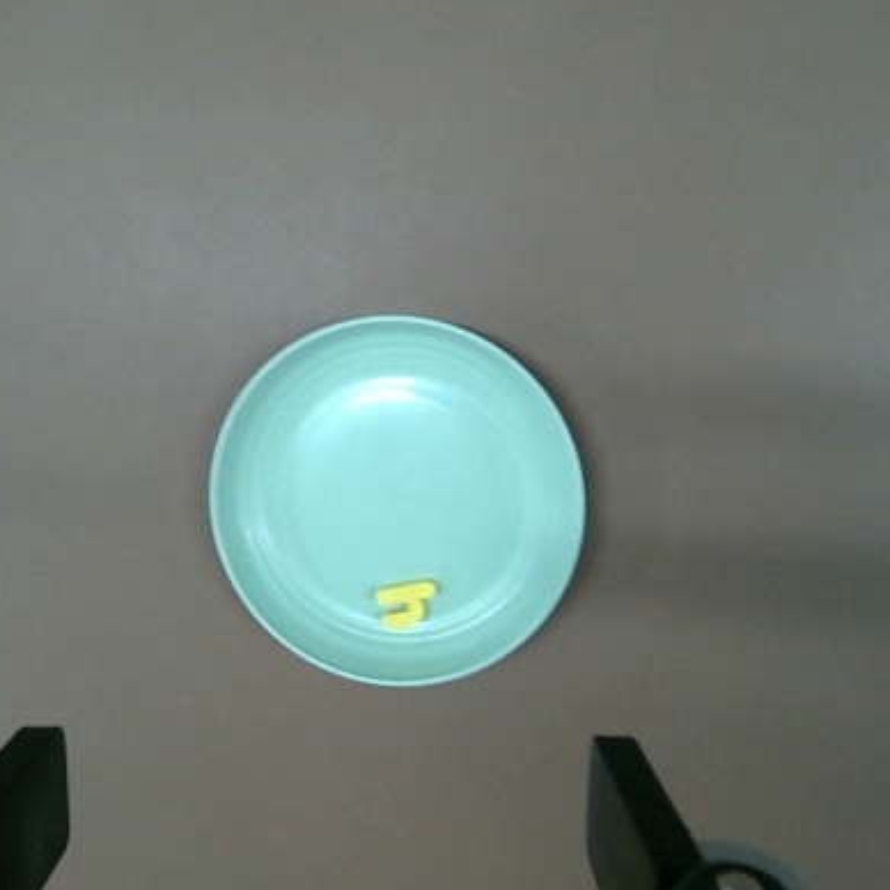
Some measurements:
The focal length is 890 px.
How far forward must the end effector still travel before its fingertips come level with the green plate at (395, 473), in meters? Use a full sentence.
For the fingertips to be even with the green plate at (395, 473), the arm must advance 0.329 m.
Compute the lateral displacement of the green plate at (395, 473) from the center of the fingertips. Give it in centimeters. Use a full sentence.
The lateral move that lines the hand up with the green plate at (395, 473) is 1.5 cm right.
